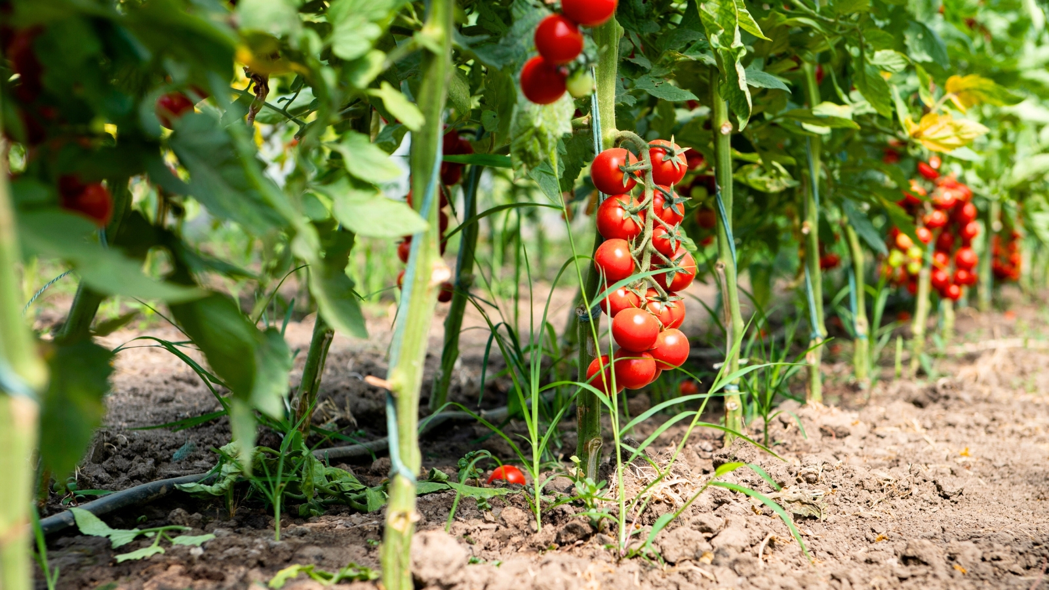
**Work out how much farther the cluster of red tomatoes @ x=618, y=261 lies from the camera than the blue plastic plant tie @ x=398, y=326 does.**
135 mm, approximately.

**Tell me the distance from the camera to the green leaf @ x=94, y=257.**
Somewhere near 526 mm.

**Where along the depth axis is the yellowing leaf @ x=944, y=131, counting from the camera?**
Maybe 1213 mm.

**depth of pixel x=528, y=128**
Approximately 704 mm.

**How long would a straight line from the yellowing leaf @ x=944, y=131 to the cluster of red tomatoes @ x=618, y=261 be?**
681 mm or so.

**depth from camera for pixel x=35, y=101**
The camera is 596 mm from pixel x=35, y=101.

